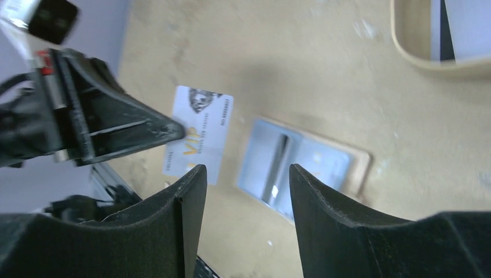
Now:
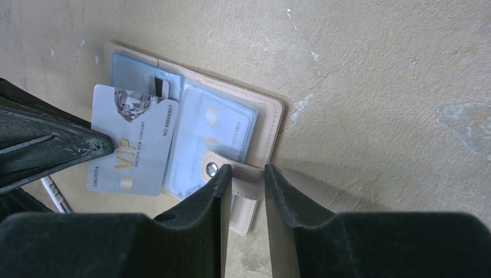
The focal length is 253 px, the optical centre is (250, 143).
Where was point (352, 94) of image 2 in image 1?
[419, 158]
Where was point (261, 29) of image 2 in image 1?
[362, 115]
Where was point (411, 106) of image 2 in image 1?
[459, 170]
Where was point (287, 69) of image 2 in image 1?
[376, 139]
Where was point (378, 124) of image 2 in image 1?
[436, 179]
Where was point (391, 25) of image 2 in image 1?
[445, 122]
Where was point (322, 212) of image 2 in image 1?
on the gripper
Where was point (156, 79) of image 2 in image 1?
[284, 135]
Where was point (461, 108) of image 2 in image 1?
out of view
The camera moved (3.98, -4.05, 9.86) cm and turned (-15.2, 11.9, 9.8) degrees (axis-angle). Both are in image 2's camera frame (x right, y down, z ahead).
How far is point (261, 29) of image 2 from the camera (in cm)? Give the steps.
Match in image 1: (362, 115)
Lens distortion: small
With the camera's turn undone = (362, 115) rotated by (15.2, -11.9, -9.8) degrees = (297, 33)
Parallax in x = 297 - 261 = 36 px
Pixels from centre = 297 - 250 = 47 px
Depth = (focal length × move right - pixels from centre × move ahead) / parallax = (253 × 3.98 - 47 × 9.86) / 36 = (1006.94 - 463.42) / 36 = 543.52 / 36 = 15.1 cm
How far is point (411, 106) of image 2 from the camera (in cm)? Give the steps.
Match in image 1: (459, 170)
Lens distortion: small
With the camera's turn undone = (459, 170) rotated by (15.2, -11.9, -9.8) degrees = (382, 75)
Parallax in y = 75 - 106 = -31 px
Pixels from centre = 75 - 143 = -68 px
Depth = (focal length × move down - pixels from centre × move ahead) / parallax = (253 × (-4.05) - (-68) × 9.86) / (-31) = (-1024.65 - (-670.48)) / (-31) = -354.17 / (-31) = 11.4 cm
